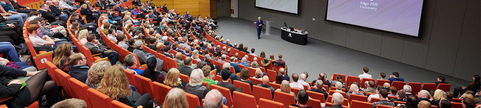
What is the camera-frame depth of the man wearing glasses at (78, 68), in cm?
317.2
